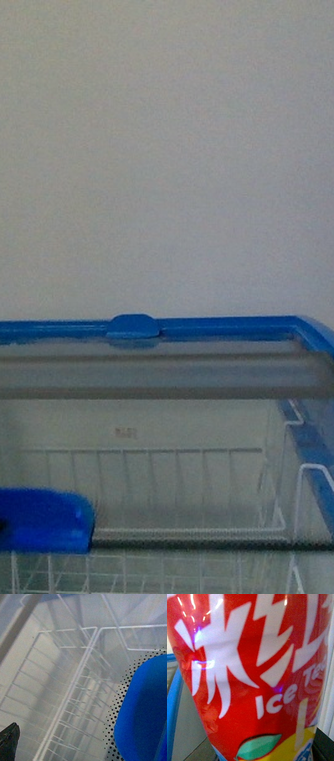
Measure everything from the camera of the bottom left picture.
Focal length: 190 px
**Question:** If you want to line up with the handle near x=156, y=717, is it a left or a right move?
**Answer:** right

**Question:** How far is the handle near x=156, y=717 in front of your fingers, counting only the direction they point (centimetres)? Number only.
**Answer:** 0.9

